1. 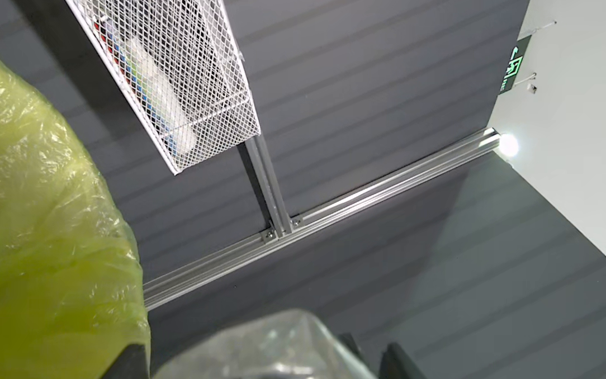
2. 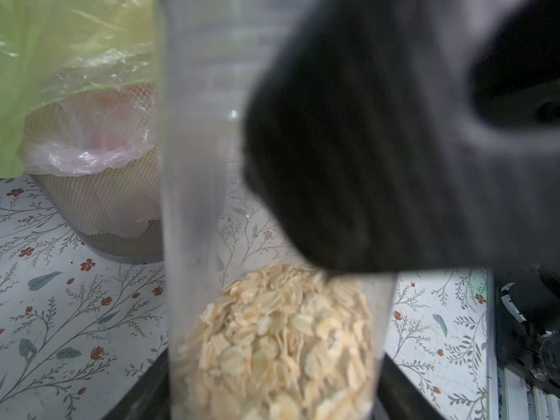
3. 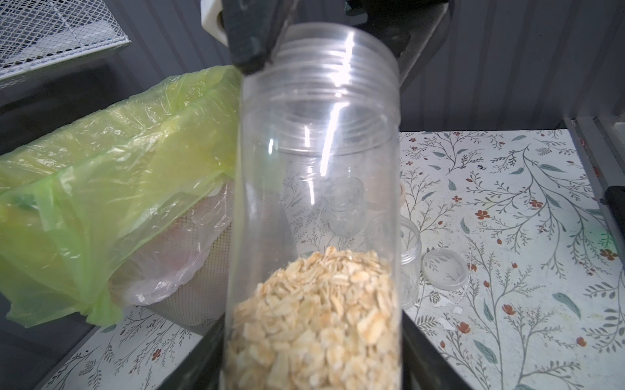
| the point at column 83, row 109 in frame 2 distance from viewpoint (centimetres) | 16 |
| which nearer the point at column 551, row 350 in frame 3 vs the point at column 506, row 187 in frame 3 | point at column 551, row 350 in frame 3 |
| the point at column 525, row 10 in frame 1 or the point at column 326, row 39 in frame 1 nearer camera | point at column 326, row 39 in frame 1 |
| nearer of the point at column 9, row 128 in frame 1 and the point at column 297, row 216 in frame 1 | point at column 9, row 128 in frame 1 |
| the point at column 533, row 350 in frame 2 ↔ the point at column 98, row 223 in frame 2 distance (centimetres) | 54 |
